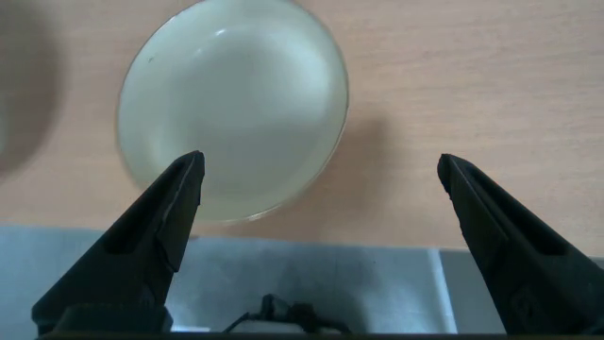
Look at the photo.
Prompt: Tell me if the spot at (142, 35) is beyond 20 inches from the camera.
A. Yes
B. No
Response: B.

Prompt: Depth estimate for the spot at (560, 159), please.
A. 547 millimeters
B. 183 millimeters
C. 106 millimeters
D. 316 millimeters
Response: B.

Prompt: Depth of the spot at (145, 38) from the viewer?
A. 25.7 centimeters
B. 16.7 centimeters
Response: A.

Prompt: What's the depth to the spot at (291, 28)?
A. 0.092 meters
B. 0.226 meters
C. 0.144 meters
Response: B.

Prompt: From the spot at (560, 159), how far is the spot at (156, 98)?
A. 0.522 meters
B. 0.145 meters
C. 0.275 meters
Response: C.

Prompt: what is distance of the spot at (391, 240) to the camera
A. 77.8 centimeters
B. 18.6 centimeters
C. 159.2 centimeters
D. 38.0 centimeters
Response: B.

